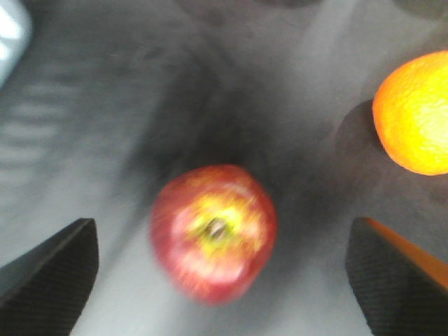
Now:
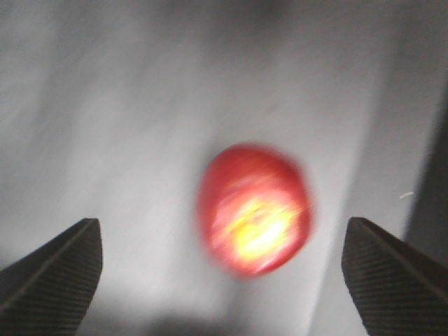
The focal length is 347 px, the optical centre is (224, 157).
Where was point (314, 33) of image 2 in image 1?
[360, 321]
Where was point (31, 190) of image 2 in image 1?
out of view
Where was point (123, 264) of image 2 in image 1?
out of view
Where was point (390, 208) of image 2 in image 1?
out of view
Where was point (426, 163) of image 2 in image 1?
out of view
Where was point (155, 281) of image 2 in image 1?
out of view
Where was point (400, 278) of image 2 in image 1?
on the gripper
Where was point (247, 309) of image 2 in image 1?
out of view
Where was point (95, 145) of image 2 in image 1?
out of view
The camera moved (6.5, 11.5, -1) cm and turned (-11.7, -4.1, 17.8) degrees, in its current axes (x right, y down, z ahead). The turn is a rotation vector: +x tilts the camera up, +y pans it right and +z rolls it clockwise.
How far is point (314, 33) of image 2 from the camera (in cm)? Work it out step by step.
Same point in image 1: (360, 321)
Lens distortion: small
Without the rotation = (360, 321) rotated by (11.7, 4.1, -17.8) degrees = (413, 196)
Parallax in y = 196 - 33 = 163 px
Pixels from centre = 196 - 157 = 39 px
Depth = (focal length · move down - pixels from centre · move ahead) / parallax = (347 · 11.5 - 39 · (-1)) / 163 = (3990.5 - (-39)) / 163 = 4029.5 / 163 = 24.7 cm
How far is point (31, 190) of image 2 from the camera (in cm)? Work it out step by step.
Same point in image 1: out of view, so can't triangulate
Depth by eye ≈ 26.4 cm
